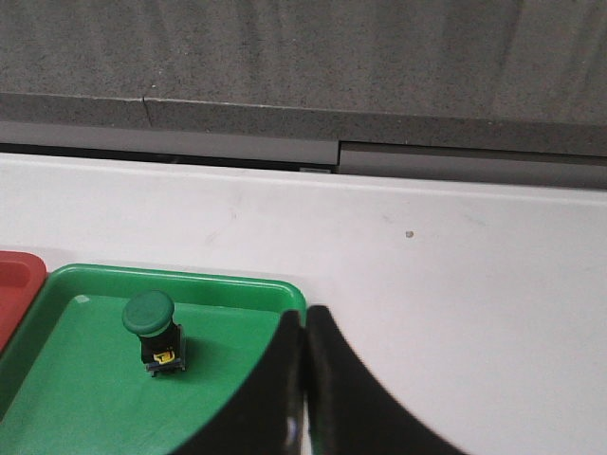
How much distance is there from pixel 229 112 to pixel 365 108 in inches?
5.95

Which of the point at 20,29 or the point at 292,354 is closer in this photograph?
the point at 292,354

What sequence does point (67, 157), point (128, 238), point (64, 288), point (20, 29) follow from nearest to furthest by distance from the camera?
point (64, 288)
point (128, 238)
point (67, 157)
point (20, 29)

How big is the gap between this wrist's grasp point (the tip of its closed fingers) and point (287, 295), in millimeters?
315

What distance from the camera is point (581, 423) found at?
0.37 meters

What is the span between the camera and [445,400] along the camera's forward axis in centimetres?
38.5

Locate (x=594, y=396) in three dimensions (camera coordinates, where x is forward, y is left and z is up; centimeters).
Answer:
(38.5, -24.1, -14.8)

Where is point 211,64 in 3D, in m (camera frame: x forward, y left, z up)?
(0.582, 0.111, 0.188)

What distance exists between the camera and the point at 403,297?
1.493ft

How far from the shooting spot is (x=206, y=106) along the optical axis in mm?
526

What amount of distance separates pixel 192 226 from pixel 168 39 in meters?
0.27

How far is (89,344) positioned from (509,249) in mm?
423

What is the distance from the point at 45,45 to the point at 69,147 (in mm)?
140

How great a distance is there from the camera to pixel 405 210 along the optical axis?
1.760 ft

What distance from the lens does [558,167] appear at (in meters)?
0.54

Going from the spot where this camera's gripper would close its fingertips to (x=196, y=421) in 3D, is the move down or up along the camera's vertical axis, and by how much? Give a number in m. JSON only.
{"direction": "down", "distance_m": 0.131}

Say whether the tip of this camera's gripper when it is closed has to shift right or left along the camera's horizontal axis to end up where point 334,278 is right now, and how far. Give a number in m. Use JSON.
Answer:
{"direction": "right", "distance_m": 0.031}

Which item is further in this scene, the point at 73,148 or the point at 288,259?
the point at 73,148

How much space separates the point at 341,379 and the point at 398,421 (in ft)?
0.05

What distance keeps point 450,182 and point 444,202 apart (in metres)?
0.04

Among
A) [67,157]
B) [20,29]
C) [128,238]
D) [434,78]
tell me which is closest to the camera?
[128,238]

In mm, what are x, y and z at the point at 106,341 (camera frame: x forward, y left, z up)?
(425, 175, -113)

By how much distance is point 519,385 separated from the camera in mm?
393

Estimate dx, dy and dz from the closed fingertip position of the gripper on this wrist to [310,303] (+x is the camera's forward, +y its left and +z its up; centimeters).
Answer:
(33.3, -0.7, -5.2)

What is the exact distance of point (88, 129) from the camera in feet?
1.93

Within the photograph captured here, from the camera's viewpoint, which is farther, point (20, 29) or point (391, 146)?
point (20, 29)

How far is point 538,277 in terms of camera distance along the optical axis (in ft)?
1.54
